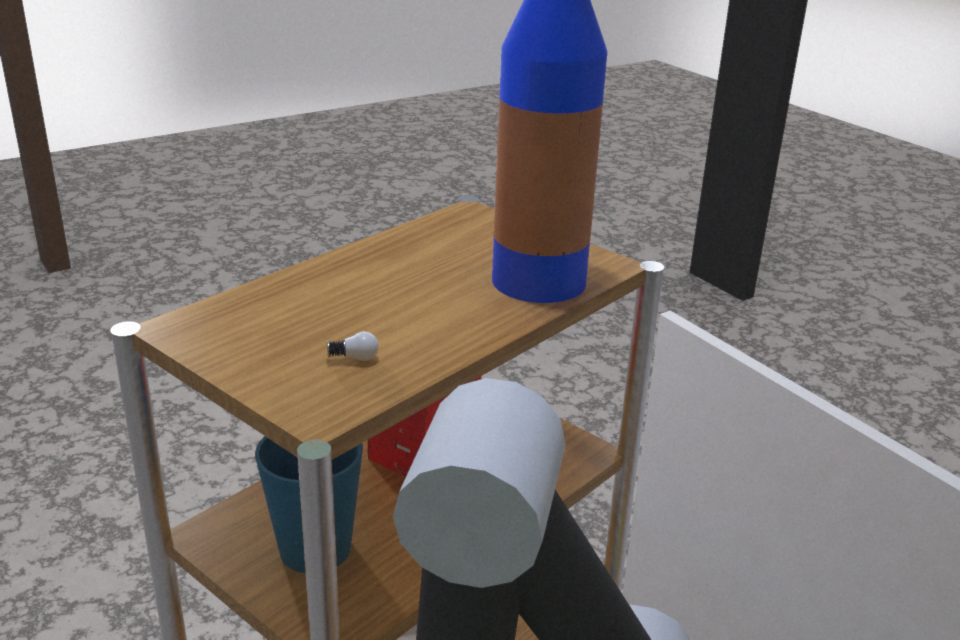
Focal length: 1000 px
delta depth pixel x=169, y=412 vs the bulb at x=355, y=347? (in inches) Use a full sentence.
The front-to-back separation from the bulb at x=355, y=347 back to pixel x=169, y=412 is 89.0 in.
delta depth pixel x=13, y=257 vs pixel x=247, y=348? (in inches) Use a full sentence.
The front-to-back separation from pixel x=247, y=348 back to pixel x=13, y=257 is 122.9 in.
delta depth pixel x=411, y=635 vs pixel x=491, y=462? (in inches) Use a full sentence.
The front-to-back separation from pixel x=491, y=462 back to pixel x=411, y=635 is 22.7 in.
distance from camera to pixel x=531, y=56? (in inches) Use a full sentence.
Pixel x=531, y=56 has a depth from the camera of 27.0 in.
If you measured straight from pixel x=13, y=257 to the bulb at x=355, y=347 with a ruler, what would you get? (in inches) Use a full sentence.
The distance separating pixel x=13, y=257 and the bulb at x=355, y=347 is roughly 141.0 in.
what is distance of pixel x=634, y=639 to the camera
(in inches) Use a full sentence.
Relative to the camera, pixel x=634, y=639 sits at a depth of 19.6 in.
If you stretched a string from pixel x=247, y=348 straight to pixel x=491, y=462, how long would it be? (in inches) Use a full sentence.
Pixel x=247, y=348 and pixel x=491, y=462 are 13.7 in apart.
